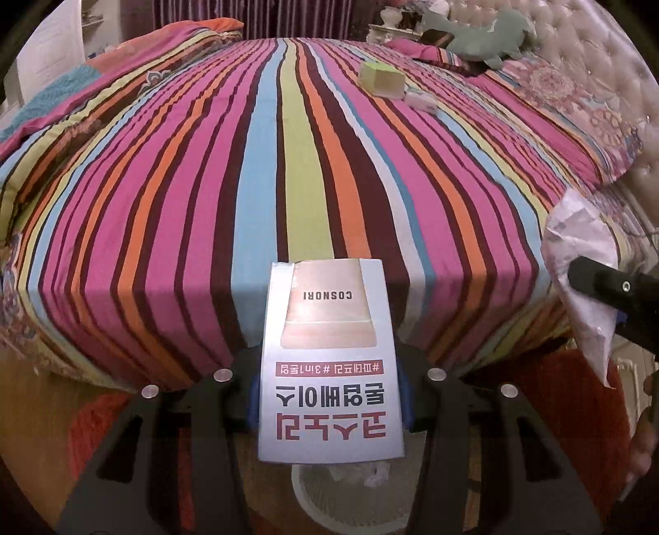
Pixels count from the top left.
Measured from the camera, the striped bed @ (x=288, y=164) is 0.201 m away.
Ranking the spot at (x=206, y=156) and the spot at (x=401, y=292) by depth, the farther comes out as the spot at (x=206, y=156).
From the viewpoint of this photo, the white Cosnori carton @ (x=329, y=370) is 0.081 m away.
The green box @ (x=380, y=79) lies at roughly 0.309 m from the camera.
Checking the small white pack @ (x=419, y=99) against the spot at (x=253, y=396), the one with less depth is the spot at (x=253, y=396).
